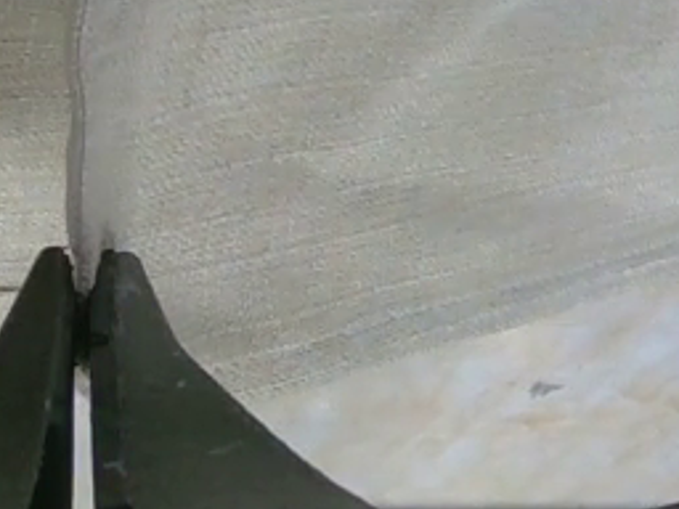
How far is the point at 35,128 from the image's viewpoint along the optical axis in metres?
0.183

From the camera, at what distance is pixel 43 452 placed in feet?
0.272

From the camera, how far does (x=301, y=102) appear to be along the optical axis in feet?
0.683

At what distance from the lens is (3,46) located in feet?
0.555

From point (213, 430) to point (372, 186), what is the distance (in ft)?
0.489

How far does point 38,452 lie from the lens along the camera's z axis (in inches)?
3.25

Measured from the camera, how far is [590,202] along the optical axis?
27.7cm

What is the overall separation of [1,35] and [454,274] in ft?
0.433

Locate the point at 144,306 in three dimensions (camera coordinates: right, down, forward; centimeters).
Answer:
(-2.1, 0.6, 12.1)

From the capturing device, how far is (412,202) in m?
0.245

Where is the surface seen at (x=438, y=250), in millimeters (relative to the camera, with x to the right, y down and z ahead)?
(20, -1, 260)

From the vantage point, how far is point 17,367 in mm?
101

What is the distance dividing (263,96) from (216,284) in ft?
0.143

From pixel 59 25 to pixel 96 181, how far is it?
1.25 inches

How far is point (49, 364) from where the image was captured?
0.101 meters

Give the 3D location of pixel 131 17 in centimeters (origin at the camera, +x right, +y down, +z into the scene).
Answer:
(-3.3, -3.7, 17.7)
